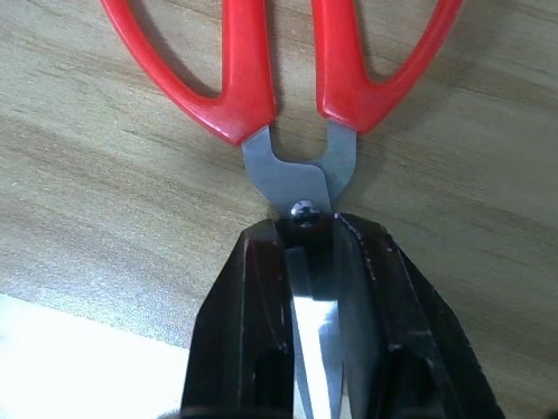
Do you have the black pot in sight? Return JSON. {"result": false}
